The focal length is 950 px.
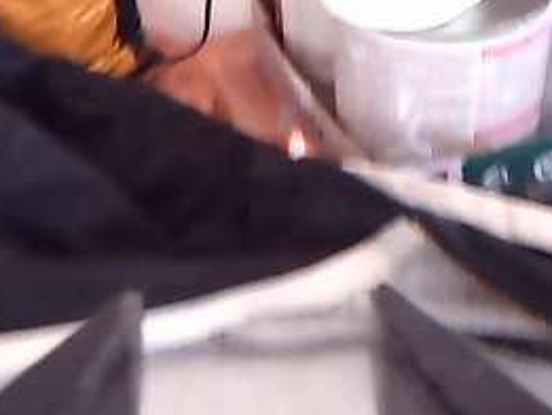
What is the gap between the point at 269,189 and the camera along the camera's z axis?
43.8 centimetres

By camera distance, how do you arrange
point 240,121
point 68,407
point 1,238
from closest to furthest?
point 68,407, point 1,238, point 240,121

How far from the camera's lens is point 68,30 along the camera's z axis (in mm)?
449

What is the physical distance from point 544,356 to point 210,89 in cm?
22.2

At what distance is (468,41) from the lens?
0.405m

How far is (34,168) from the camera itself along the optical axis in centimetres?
39.0

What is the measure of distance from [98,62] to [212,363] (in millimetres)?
160

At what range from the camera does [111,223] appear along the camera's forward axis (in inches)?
16.20

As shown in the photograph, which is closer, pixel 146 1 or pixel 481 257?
pixel 481 257

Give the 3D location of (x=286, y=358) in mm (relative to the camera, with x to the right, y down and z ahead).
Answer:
(4, 63, 416)

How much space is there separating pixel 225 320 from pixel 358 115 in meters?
0.118

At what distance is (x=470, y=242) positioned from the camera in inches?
15.66

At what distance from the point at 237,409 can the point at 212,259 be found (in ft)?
0.201

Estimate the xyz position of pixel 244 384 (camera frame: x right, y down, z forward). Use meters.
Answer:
(-0.014, 0.073, 0.409)

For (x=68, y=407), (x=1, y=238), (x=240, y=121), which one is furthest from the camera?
(x=240, y=121)

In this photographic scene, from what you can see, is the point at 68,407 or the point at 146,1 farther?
the point at 146,1

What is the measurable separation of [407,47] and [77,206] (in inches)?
6.15

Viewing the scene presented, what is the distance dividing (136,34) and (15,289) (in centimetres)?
16.4

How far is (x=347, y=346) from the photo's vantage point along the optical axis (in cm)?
41.8

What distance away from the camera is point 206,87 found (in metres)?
0.524

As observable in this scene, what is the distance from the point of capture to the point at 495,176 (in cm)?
44.1

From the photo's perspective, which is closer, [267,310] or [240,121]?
[267,310]

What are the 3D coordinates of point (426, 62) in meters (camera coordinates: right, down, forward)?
(0.065, -0.062, 0.412)
